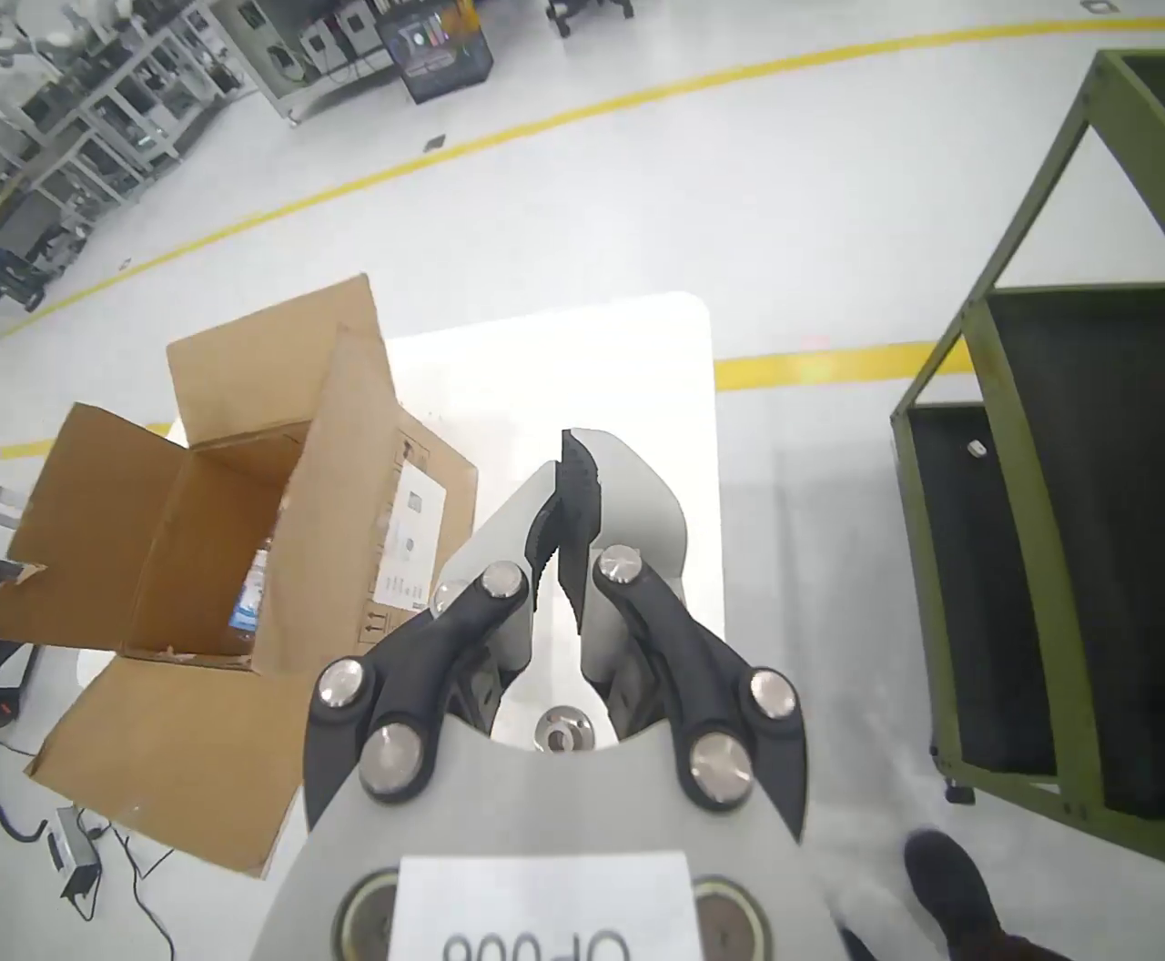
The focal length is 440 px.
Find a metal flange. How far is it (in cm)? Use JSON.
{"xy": [562, 730], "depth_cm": 39.9}
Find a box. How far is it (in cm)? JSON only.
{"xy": [207, 509], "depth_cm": 50.9}
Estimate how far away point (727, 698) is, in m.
0.066
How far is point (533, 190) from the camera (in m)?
1.822
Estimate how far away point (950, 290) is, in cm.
111.0
